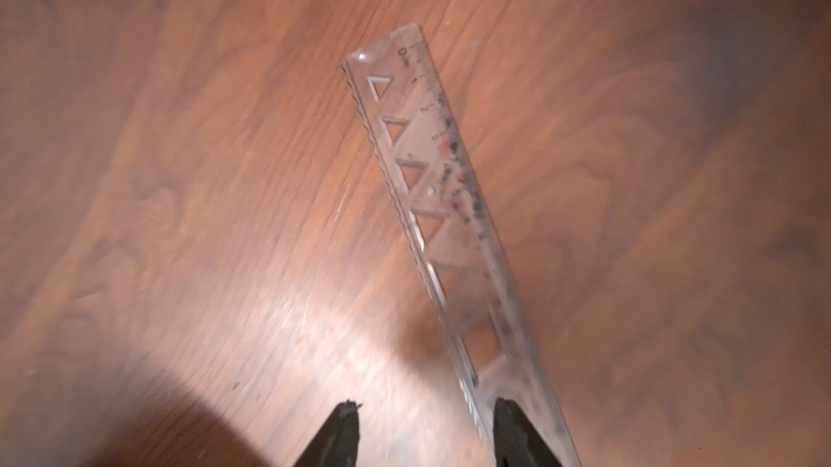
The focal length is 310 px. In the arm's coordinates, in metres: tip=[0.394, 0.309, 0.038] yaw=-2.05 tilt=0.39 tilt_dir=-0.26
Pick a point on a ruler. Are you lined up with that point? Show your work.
Ruler: pixel (398, 94)
Where the gripper would land: (438, 383)
Offset right in the image ≈ -0.014 m
Offset up in the image ≈ 0.098 m
Image right, in the arm's axes = (cos(yaw), sin(yaw)) = (cos(-2.05), sin(-2.05)) = (-0.461, -0.887)
Image up, in the arm's axes = (-sin(yaw), cos(yaw)) = (0.887, -0.461)
Move = offset right * image right + offset up * image up = -0.014 * (-0.461, -0.887) + 0.098 * (0.887, -0.461) = (0.093, -0.033) m
Goal = tip + move = (0.394, 0.309) + (0.093, -0.033) = (0.487, 0.276) m
Length of the move = sqrt(0.093^2 + (-0.033)^2) = 0.099 m
Lined up (within 0.02 m)? 0.099 >= 0.02, so no
